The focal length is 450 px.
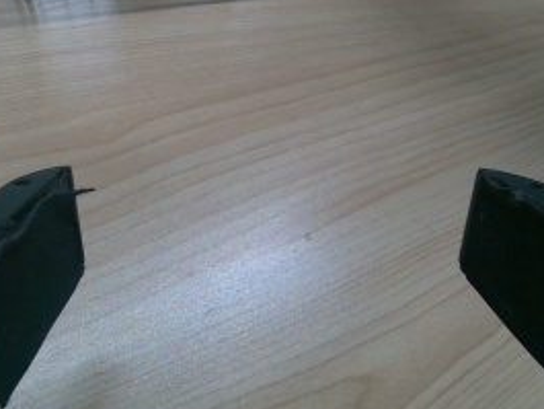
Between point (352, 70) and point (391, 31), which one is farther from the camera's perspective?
point (391, 31)

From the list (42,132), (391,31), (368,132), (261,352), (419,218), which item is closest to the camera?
(261,352)

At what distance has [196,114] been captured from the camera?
0.650 ft

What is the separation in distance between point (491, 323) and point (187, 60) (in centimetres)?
17.6

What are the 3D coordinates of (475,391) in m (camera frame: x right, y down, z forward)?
(0.070, 0.065, 0.160)

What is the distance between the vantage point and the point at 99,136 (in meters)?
0.177

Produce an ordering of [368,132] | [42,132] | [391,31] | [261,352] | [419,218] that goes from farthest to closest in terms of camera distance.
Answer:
1. [391,31]
2. [368,132]
3. [419,218]
4. [42,132]
5. [261,352]

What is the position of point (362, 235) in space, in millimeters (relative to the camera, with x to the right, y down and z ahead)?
(36, 12, 185)

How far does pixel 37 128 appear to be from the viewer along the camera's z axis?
0.563 feet

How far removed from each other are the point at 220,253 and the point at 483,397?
10.4 centimetres

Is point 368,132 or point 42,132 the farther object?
point 368,132

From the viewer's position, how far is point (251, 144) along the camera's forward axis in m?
0.196

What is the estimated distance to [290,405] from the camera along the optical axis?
141mm

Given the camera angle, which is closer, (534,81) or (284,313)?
(284,313)

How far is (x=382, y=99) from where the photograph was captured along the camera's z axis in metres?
0.238

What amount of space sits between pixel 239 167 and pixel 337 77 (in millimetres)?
88

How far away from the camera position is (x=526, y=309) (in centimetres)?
8.5

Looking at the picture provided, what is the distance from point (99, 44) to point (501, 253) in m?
0.193

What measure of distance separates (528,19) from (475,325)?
269 mm

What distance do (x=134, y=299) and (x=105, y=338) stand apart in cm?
1.5

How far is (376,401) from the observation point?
149 mm

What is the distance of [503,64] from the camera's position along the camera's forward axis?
0.291 m

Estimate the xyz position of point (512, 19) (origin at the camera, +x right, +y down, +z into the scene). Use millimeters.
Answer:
(174, -134, 330)
